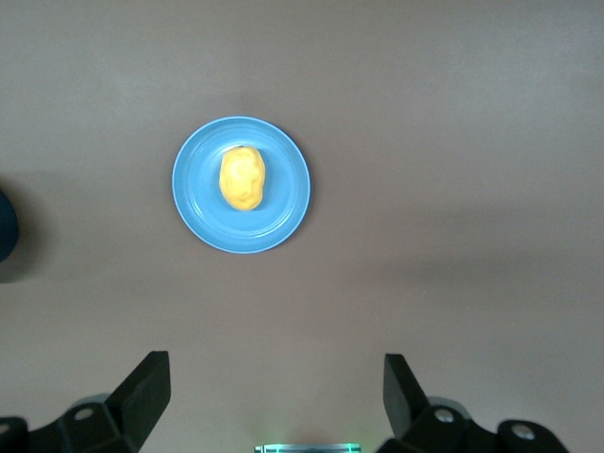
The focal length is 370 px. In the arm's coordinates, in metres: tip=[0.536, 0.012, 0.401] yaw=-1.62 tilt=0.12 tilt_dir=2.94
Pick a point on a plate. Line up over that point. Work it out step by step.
Plate: at (283, 198)
Spot straight below the gripper: (298, 208)
Offset right in the image ≈ -0.024 m
Offset up in the image ≈ 0.013 m
Image right, in the arm's axes = (cos(yaw), sin(yaw)) = (cos(-1.62), sin(-1.62)) = (-0.049, -0.999)
Image up, in the arm's axes = (-sin(yaw), cos(yaw)) = (0.999, -0.049)
Move = offset right * image right + offset up * image up = -0.024 * (-0.049, -0.999) + 0.013 * (0.999, -0.049) = (0.014, 0.023) m
Goal = tip + move = (0.536, 0.012) + (0.014, 0.023) = (0.550, 0.035) m
Length of the move = sqrt(0.014^2 + 0.023^2) = 0.027 m
Lined up already (within 0.02 m)? 0.027 >= 0.02, so no
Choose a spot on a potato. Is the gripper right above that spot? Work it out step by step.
Potato: at (243, 178)
Spot straight below the gripper: (298, 208)
Offset right in the image ≈ -0.073 m
Offset up in the image ≈ 0.047 m
Image right, in the arm's axes = (cos(yaw), sin(yaw)) = (cos(-1.62), sin(-1.62)) = (-0.049, -0.999)
Image up, in the arm's axes = (-sin(yaw), cos(yaw)) = (0.999, -0.049)
Move = offset right * image right + offset up * image up = -0.073 * (-0.049, -0.999) + 0.047 * (0.999, -0.049) = (0.051, 0.071) m
Goal = tip + move = (0.536, 0.012) + (0.051, 0.071) = (0.587, 0.083) m
Length of the move = sqrt(0.051^2 + 0.071^2) = 0.087 m
Lined up (within 0.02 m)? 0.087 >= 0.02, so no
